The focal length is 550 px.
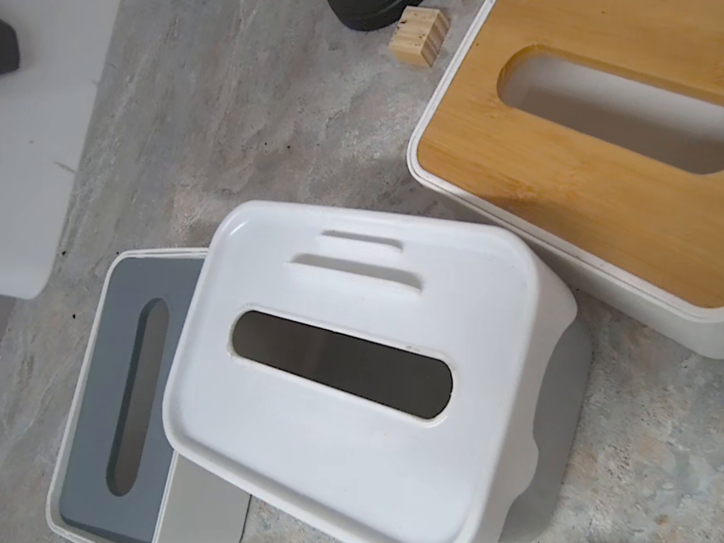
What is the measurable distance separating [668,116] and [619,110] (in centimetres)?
2.4

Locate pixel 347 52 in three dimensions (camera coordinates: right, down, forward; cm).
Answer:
(-0.5, -15.1, 45.0)

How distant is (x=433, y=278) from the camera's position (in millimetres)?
225

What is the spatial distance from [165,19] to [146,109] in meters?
0.10

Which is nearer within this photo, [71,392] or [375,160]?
[375,160]

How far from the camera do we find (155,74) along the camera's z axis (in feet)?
2.06

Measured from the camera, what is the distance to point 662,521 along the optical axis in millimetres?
213

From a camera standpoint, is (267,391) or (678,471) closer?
(678,471)

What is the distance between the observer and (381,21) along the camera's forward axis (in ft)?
1.41

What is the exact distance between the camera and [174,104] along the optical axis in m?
0.59

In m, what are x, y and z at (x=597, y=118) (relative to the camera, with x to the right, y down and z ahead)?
(0.111, -0.066, 0.252)

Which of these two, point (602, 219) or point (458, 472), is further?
point (602, 219)

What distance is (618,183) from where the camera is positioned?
0.22 metres

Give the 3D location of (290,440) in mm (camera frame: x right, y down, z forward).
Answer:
(-29, 70, 247)

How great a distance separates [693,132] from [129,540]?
1.231ft

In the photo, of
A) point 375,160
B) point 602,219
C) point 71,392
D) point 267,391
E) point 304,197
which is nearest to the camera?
point 602,219

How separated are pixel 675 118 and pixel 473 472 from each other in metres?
0.17

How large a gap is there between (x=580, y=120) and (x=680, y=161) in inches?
2.09

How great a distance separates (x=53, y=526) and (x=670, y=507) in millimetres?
384

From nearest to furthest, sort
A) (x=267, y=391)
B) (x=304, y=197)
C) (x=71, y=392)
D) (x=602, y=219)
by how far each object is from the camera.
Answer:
(x=602, y=219) < (x=267, y=391) < (x=304, y=197) < (x=71, y=392)

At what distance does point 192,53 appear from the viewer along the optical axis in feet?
1.94

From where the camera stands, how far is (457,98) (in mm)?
285

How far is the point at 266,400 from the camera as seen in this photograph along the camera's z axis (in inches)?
10.38
